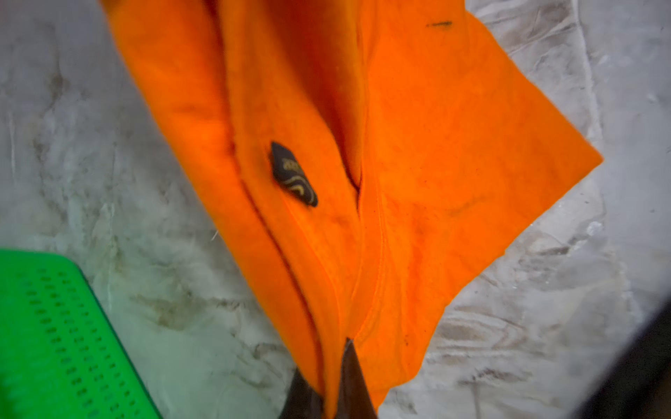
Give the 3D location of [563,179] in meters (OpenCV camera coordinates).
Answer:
(0.141, -0.020, 0.143)

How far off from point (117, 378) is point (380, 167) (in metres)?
0.225

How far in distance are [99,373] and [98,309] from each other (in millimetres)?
50

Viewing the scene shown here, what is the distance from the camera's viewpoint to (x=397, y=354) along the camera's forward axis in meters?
0.136

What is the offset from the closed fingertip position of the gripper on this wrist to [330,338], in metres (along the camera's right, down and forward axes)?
(-0.001, -0.015, -0.022)

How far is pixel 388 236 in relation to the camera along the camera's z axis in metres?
0.143

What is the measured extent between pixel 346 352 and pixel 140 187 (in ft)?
0.703

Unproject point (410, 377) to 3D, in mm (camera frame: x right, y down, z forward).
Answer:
(49, 96, 148)

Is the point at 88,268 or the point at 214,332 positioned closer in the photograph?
the point at 214,332

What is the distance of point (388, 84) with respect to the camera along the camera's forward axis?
5.86 inches

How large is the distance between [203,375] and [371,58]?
0.241m

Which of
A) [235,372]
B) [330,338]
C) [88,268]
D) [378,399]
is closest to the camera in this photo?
[330,338]

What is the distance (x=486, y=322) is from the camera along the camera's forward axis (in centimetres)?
14.8

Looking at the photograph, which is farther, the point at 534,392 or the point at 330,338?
the point at 534,392

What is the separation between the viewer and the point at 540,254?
0.145 meters

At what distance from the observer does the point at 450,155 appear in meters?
0.150

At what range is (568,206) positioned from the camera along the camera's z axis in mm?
145

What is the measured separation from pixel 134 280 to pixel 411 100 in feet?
0.815

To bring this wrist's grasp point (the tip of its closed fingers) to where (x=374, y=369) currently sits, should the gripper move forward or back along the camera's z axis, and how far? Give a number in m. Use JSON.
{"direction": "forward", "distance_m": 0.028}

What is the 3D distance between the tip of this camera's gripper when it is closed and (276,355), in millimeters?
94

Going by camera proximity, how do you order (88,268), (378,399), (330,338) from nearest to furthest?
1. (330,338)
2. (378,399)
3. (88,268)

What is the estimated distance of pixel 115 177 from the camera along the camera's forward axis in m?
0.202

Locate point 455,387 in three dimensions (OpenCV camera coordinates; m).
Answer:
(0.078, 0.102, 0.149)

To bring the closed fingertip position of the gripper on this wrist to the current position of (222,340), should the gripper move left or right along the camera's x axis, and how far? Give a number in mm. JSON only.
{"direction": "left", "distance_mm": 82}

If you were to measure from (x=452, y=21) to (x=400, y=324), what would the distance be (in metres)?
0.178

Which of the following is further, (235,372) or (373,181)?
(235,372)

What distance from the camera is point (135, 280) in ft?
0.632
